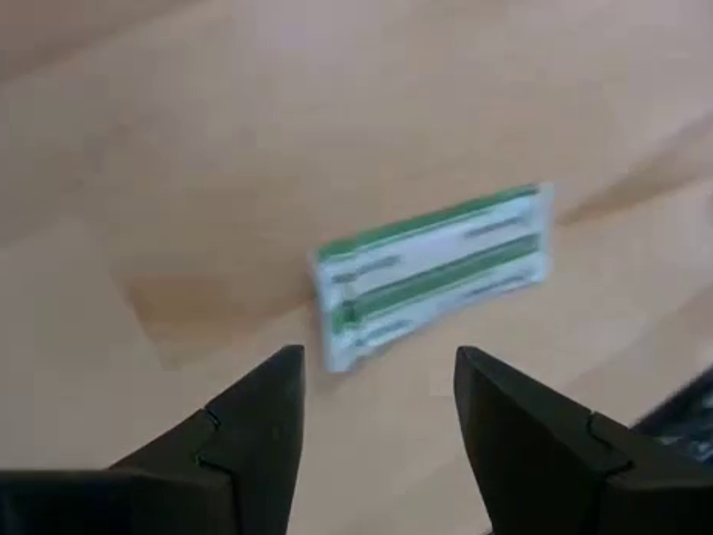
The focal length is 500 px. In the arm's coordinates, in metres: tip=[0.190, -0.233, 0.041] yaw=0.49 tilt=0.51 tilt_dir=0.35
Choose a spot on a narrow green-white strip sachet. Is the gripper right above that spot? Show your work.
Narrow green-white strip sachet: pixel (401, 272)
Where the gripper would land: (302, 300)
Gap right in the image ≈ 0.031 m
Gap up in the image ≈ 0.004 m
Image right, in the arm's axes = (cos(yaw), sin(yaw)) = (cos(0.49), sin(0.49)) = (0.882, 0.471)
Image up, in the arm's axes = (-sin(yaw), cos(yaw)) = (-0.471, 0.882)
Move = gap right * image right + gap up * image up = 0.031 * (0.882, 0.471) + 0.004 * (-0.471, 0.882) = (0.025, 0.018) m
Goal = tip + move = (0.190, -0.233) + (0.025, 0.018) = (0.215, -0.215) m
Distance to move = sqrt(0.025^2 + 0.018^2) = 0.031 m
Lined up (within 0.02 m)? 0.031 >= 0.02, so no
